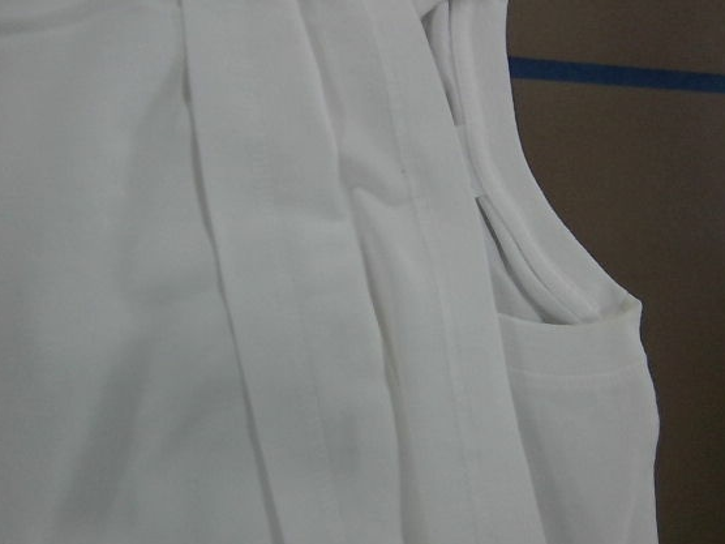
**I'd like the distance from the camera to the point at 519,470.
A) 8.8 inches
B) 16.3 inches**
A

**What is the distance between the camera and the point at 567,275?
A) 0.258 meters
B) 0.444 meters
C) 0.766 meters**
A

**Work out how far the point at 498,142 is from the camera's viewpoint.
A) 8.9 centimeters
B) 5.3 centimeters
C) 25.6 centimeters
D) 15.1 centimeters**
C

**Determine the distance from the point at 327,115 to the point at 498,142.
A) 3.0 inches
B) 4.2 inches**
A

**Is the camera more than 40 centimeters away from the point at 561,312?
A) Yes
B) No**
B

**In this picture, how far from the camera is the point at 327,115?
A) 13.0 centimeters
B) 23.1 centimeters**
B

